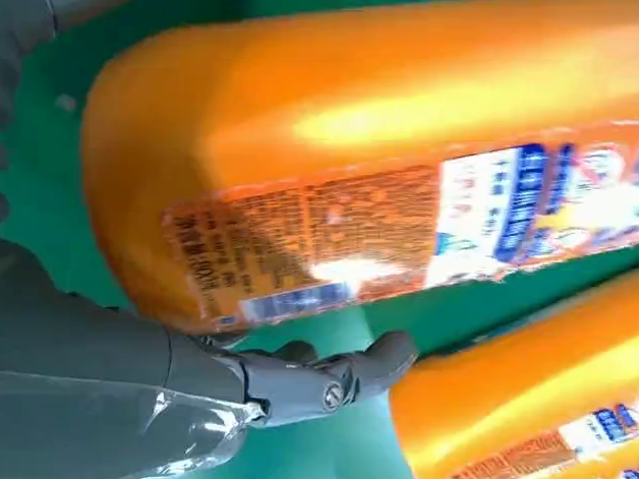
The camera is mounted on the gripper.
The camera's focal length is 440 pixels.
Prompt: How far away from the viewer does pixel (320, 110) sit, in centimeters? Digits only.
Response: 8.6

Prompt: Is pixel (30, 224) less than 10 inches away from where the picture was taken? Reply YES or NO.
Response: YES.

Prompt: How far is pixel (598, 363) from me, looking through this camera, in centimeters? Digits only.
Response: 21.7

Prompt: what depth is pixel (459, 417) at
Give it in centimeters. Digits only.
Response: 23.4

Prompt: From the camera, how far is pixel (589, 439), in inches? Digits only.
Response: 9.0

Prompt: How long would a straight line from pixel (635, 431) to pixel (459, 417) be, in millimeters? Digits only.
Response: 89

